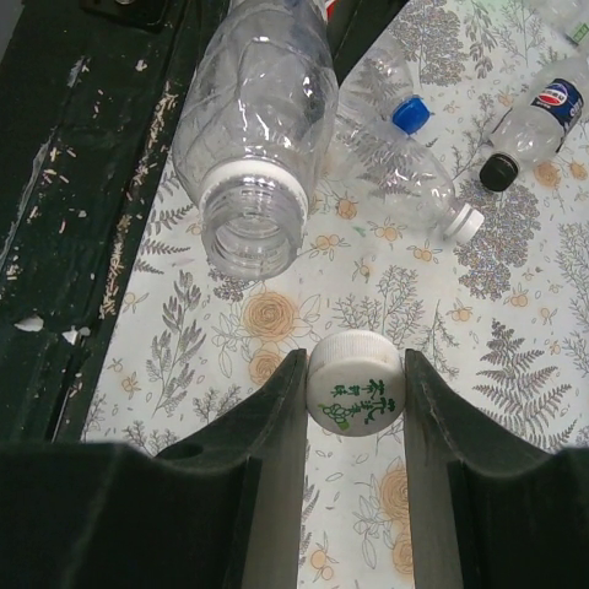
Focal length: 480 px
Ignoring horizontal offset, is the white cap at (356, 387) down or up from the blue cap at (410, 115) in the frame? Down.
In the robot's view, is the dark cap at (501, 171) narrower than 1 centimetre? No.
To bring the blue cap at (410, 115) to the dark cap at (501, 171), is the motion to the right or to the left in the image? Right.
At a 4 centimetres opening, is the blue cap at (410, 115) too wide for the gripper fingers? No.
